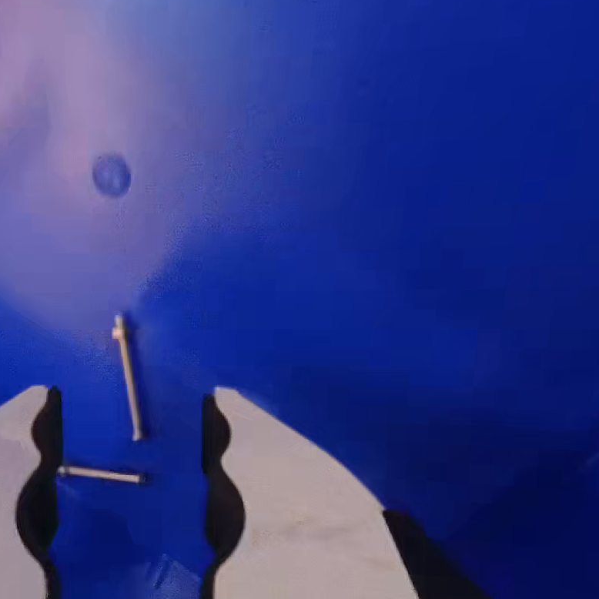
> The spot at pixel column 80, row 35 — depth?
149 mm.
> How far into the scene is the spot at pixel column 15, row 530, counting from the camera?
75 mm.
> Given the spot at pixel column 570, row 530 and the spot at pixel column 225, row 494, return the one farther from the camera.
The spot at pixel column 570, row 530.
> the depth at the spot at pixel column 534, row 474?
164 mm.
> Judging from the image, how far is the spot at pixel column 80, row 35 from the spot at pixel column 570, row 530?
156 mm.
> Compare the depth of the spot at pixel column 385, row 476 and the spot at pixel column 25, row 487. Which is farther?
The spot at pixel column 385, row 476.
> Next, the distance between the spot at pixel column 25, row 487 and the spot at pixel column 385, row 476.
107 mm.
